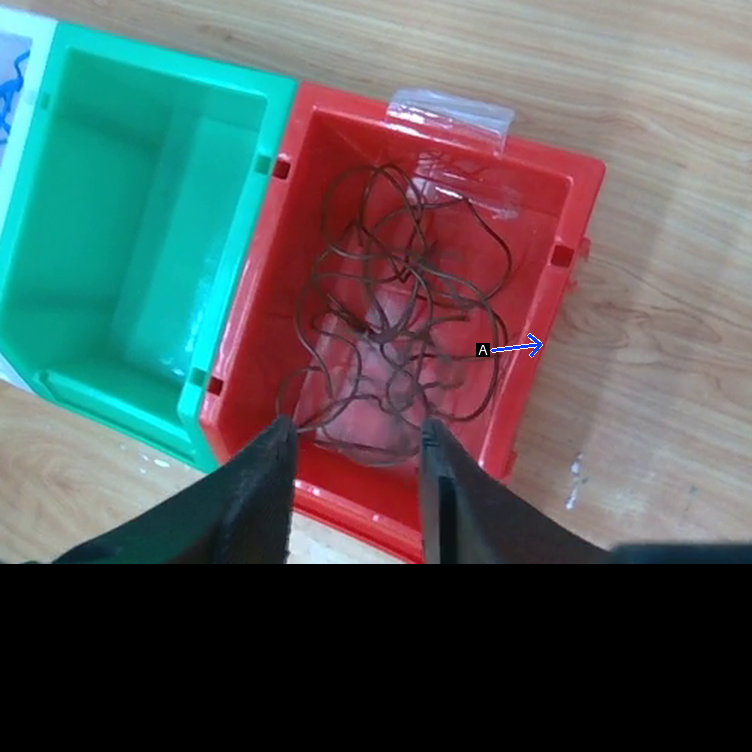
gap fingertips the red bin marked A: 101 millimetres.
